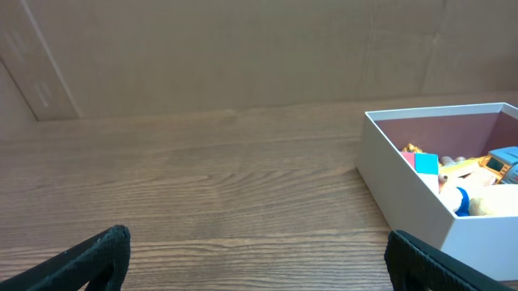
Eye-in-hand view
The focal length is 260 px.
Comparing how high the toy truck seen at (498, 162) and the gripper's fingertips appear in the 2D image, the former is higher.
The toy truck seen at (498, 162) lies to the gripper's right.
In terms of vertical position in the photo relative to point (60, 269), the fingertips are further up.
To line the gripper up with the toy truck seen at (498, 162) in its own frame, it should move 270mm right and 72mm down.
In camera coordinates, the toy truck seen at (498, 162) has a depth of 293mm.
